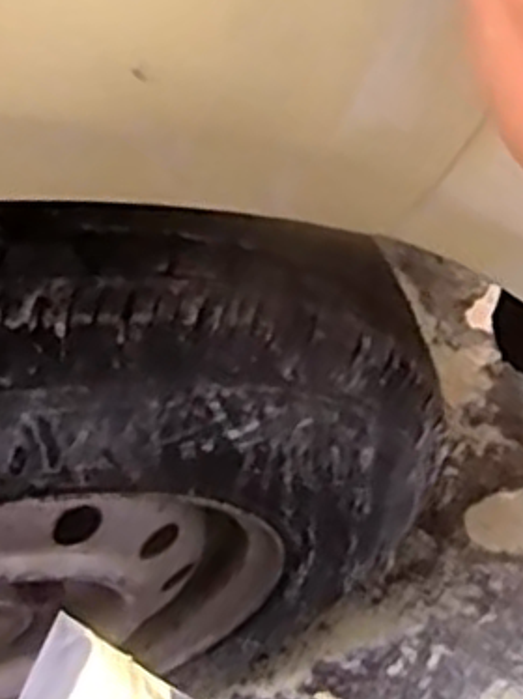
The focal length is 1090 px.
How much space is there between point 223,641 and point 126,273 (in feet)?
1.359

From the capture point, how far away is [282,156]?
32.3 cm

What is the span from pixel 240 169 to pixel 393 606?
0.722 m

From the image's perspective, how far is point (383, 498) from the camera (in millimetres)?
618

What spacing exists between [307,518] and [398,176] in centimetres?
32.1

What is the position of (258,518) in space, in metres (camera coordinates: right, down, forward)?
(-0.001, 0.094, 0.605)

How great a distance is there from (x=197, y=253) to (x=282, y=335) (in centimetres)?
5.3

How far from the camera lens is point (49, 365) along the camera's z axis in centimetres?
42.1

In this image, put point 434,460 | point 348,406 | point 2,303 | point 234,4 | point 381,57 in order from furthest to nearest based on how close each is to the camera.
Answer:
point 434,460, point 348,406, point 2,303, point 381,57, point 234,4

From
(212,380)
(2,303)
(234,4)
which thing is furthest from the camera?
(212,380)

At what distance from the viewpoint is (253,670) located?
0.936 meters

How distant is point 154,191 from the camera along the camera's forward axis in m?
0.308

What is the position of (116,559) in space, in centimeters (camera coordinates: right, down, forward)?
(-7.9, 11.6, 60.5)

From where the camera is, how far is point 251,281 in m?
0.468

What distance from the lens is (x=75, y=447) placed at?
1.474ft

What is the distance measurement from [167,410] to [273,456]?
0.256ft

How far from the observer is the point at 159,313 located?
43.6cm

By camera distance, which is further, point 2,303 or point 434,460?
point 434,460

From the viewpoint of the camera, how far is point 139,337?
0.435m

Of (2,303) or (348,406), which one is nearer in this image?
(2,303)

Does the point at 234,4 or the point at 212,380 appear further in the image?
the point at 212,380

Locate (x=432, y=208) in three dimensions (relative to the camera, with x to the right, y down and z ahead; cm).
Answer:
(5.7, -4.7, 36.2)
